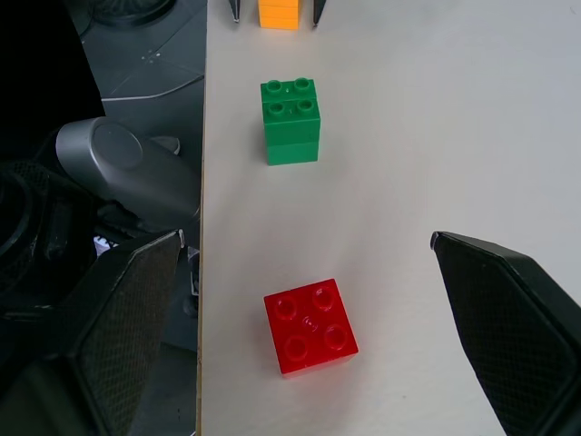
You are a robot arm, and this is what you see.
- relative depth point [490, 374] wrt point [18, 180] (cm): -20.8
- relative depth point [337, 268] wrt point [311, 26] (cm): -10.6
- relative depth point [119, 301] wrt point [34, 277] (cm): -21.4
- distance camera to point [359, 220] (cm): 20.5
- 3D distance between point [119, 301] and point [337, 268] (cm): 13.9
